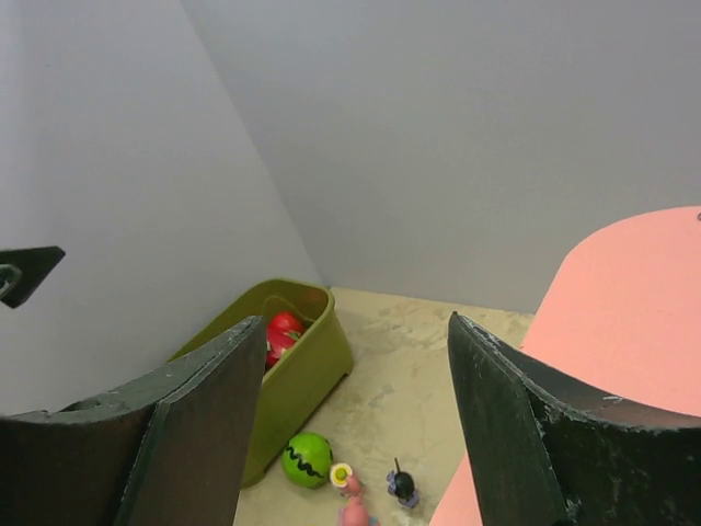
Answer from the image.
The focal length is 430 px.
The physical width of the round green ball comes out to 3 in.
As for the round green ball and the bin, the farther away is the bin.
